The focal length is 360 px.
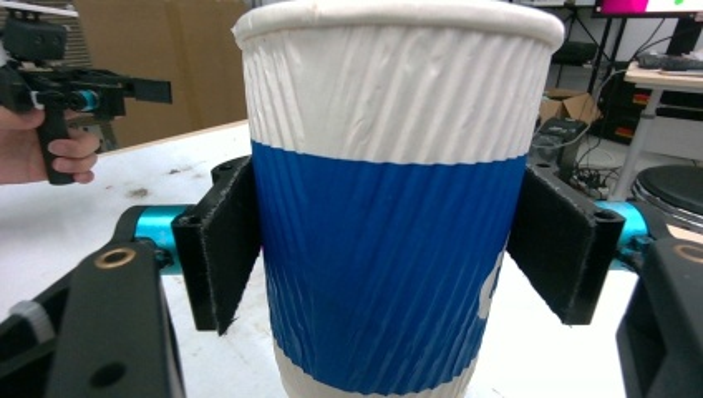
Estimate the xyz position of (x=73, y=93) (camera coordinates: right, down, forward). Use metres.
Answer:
(-0.214, -0.080, 0.275)

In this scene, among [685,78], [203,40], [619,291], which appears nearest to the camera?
[619,291]

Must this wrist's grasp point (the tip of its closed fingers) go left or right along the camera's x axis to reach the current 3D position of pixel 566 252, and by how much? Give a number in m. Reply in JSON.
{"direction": "right", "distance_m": 0.037}

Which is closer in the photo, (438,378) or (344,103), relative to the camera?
(344,103)

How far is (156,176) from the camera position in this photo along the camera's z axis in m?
0.493

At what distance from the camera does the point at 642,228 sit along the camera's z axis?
76 millimetres

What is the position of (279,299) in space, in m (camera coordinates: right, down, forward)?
(-0.017, 0.024, 0.087)

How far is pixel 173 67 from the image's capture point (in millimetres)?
1785

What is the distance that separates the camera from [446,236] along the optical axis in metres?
0.068

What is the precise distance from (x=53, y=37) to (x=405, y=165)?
1.346 ft

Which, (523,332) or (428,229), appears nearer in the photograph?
(428,229)

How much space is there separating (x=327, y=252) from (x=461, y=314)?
34mm

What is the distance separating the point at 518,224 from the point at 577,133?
5.912 feet

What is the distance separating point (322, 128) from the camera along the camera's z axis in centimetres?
6.3

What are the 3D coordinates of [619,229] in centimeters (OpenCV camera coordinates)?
(5.2, 0.6, 6.9)

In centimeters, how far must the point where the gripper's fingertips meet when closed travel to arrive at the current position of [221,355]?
18.4

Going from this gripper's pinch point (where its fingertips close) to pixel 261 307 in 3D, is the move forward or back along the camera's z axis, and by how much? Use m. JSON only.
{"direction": "forward", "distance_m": 0.161}

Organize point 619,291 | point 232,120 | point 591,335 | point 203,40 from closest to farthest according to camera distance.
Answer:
1. point 591,335
2. point 619,291
3. point 203,40
4. point 232,120

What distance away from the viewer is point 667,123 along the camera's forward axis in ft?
4.717

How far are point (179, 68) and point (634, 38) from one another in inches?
112.75

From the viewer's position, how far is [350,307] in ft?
0.238

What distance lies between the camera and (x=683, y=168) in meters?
1.004

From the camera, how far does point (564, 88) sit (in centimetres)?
288.3

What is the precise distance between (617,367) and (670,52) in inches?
65.92

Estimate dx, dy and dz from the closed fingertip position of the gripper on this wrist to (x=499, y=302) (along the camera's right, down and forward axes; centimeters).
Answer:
(10.4, 7.3, 16.2)

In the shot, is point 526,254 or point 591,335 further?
point 591,335

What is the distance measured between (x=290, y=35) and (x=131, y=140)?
2.096 metres
